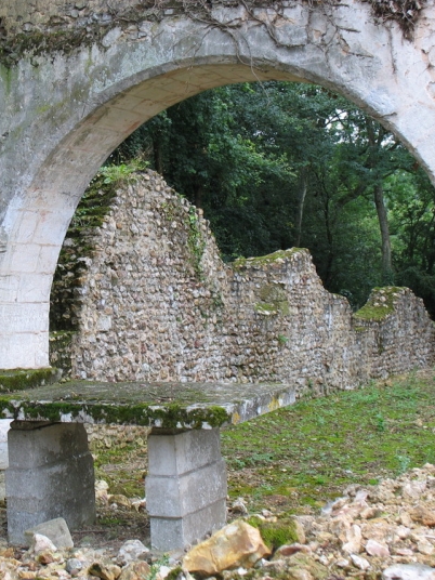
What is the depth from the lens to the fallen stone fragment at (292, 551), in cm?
325.4
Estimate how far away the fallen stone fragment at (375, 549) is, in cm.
308.6
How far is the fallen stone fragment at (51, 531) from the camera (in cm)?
451.2
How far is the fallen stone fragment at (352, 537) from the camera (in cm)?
319.3
